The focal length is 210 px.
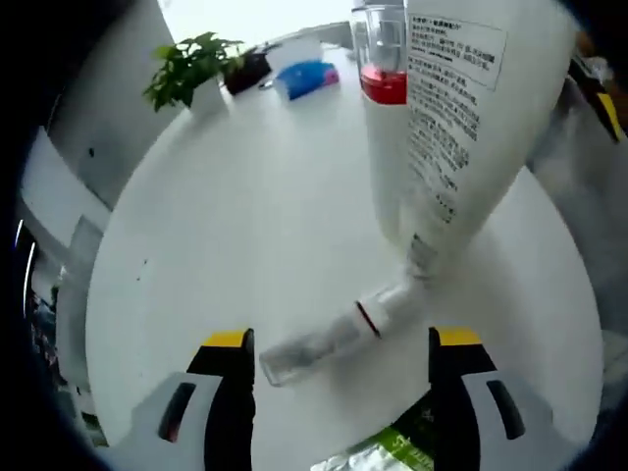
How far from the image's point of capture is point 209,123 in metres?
0.468

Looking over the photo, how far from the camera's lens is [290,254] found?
186 millimetres

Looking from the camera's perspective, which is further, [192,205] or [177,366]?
[192,205]

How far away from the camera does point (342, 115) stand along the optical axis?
0.950 ft

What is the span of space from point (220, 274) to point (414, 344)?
0.629 feet

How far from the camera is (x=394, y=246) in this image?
0.550 ft

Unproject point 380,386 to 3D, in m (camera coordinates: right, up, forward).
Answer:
(0.032, -0.102, 0.119)

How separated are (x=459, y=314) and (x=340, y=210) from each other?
0.140 meters

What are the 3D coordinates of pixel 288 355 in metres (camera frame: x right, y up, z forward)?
(-0.029, -0.073, 0.117)

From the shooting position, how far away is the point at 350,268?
16.7cm

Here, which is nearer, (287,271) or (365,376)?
(365,376)

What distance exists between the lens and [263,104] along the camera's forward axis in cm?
40.7

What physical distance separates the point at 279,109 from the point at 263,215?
28.9 cm

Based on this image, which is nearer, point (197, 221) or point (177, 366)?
point (177, 366)

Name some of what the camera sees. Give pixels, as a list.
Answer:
- fallen clear bottle [334, 336]

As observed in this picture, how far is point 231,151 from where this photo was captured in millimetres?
316

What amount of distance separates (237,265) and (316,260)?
0.273 ft

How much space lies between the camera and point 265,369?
0.385 feet
